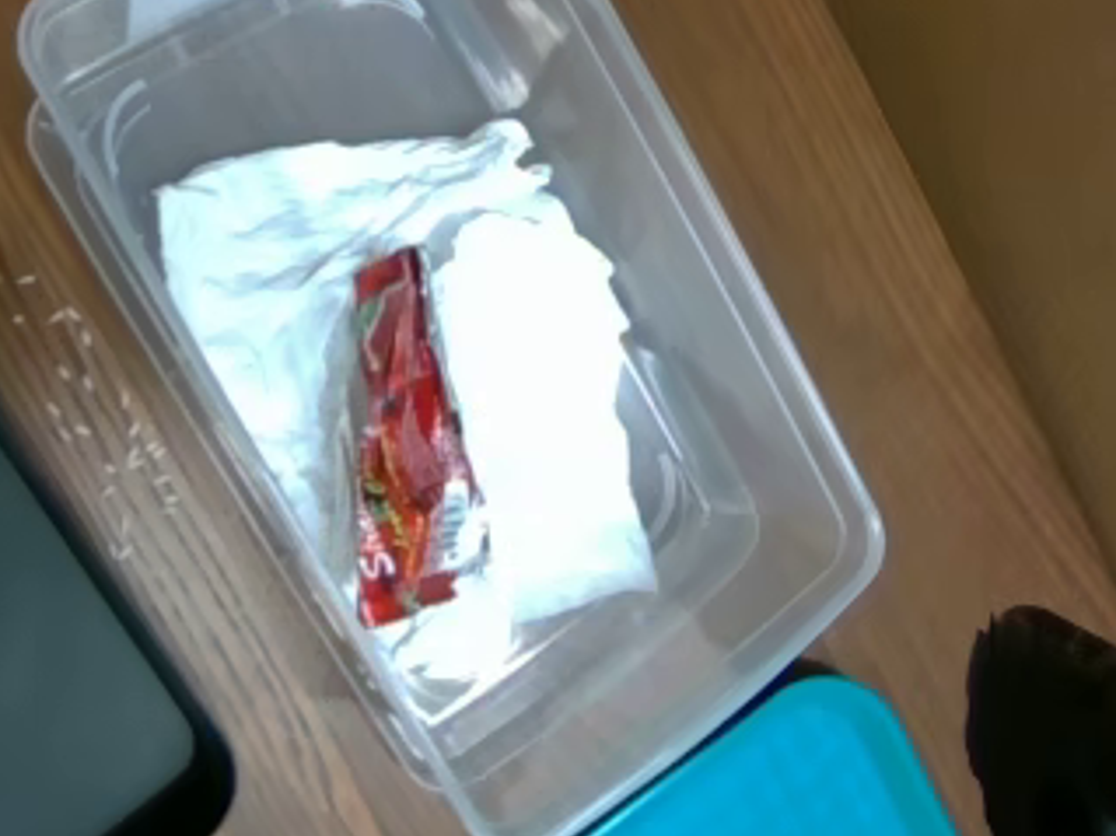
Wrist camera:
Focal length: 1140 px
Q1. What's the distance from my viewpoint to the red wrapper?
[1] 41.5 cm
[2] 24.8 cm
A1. 1

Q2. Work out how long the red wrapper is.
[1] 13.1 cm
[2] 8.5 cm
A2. 1

